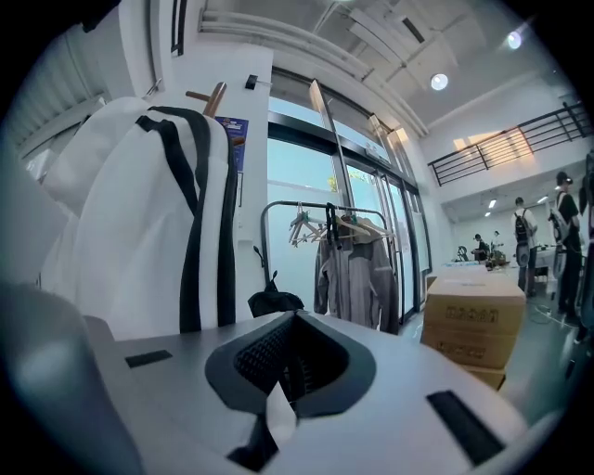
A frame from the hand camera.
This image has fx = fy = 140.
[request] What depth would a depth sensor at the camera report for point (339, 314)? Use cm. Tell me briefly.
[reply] Estimated at 91 cm.
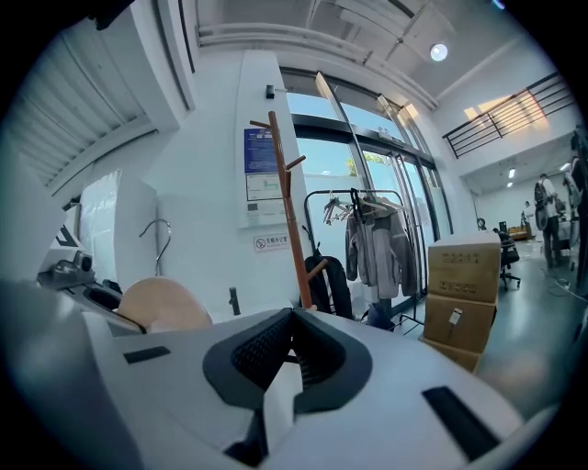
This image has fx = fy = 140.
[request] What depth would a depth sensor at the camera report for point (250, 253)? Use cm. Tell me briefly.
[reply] Estimated at 90 cm.
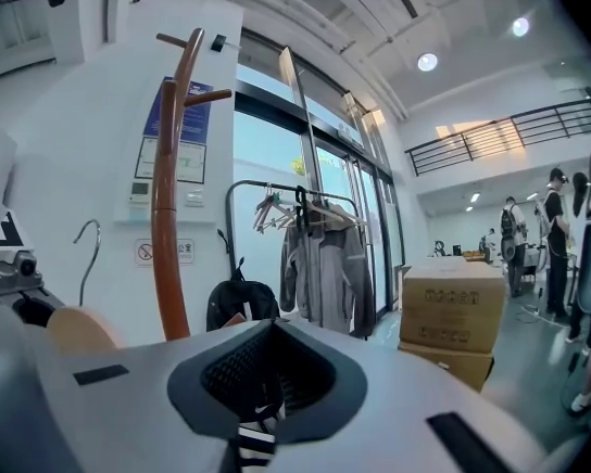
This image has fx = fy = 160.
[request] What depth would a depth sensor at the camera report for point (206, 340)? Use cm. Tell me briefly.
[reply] Estimated at 8 cm.
